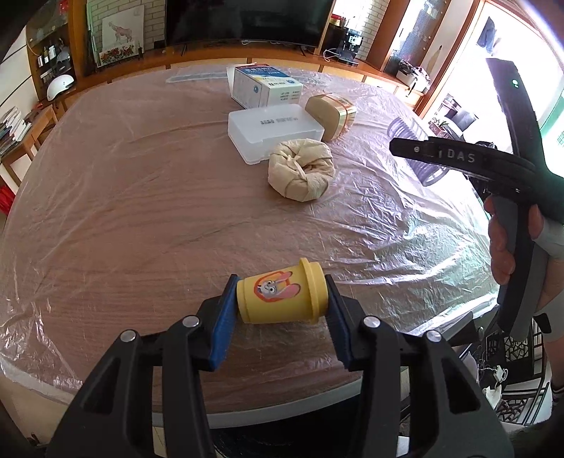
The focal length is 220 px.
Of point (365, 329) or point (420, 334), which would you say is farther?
point (420, 334)

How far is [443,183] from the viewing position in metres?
0.235

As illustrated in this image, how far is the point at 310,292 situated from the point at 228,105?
0.224 meters

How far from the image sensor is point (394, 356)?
0.054m

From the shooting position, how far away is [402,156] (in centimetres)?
16.5

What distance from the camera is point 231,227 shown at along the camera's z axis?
0.143 metres

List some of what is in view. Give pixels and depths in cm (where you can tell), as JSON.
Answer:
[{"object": "tied beige bag", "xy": [300, 169], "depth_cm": 15.1}, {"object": "blue-and-white carton", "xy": [264, 86], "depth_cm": 17.8}, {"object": "small yellow cup", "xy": [280, 298], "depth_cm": 9.6}, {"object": "purple tray", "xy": [409, 130]}, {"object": "translucent white box", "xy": [273, 130], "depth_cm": 16.9}]

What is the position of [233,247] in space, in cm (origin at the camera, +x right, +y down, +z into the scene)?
(-2.9, 1.1, 13.7)

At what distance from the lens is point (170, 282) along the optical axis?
117 mm

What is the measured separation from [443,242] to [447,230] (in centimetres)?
2.4

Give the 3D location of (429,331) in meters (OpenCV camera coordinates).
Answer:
(0.059, 0.039, 0.062)

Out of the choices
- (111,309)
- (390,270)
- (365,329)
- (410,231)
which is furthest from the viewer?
(410,231)

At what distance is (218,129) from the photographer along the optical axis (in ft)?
0.626

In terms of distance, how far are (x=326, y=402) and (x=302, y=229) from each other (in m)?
0.115

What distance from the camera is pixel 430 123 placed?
193.4 cm

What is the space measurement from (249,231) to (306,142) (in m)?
0.085

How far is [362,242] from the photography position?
6.18 inches

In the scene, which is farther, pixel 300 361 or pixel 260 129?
pixel 260 129
